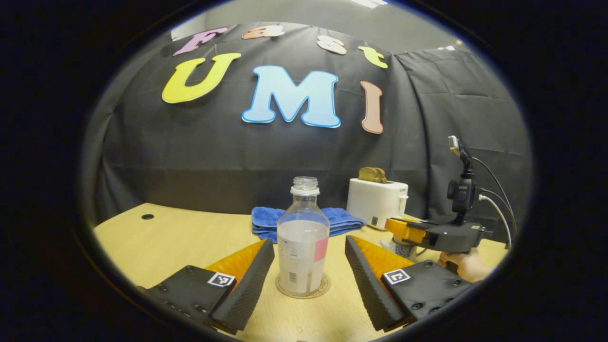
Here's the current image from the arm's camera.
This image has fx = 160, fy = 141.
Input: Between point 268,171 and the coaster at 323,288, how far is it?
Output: 41.1 cm
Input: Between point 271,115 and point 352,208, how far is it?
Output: 45.7 cm
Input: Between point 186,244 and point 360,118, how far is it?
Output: 74.0 cm
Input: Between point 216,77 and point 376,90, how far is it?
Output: 73.8 cm
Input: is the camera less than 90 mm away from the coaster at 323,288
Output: no
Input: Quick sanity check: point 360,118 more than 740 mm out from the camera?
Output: no
